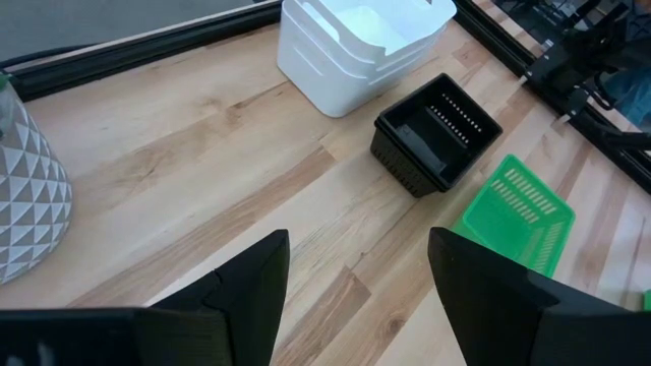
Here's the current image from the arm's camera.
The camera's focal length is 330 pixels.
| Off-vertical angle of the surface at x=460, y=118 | 9° |
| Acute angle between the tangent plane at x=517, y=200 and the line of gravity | 8° |
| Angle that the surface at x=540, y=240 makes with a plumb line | 2° |
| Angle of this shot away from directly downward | 35° |
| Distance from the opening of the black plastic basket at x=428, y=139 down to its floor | 2.3 in |
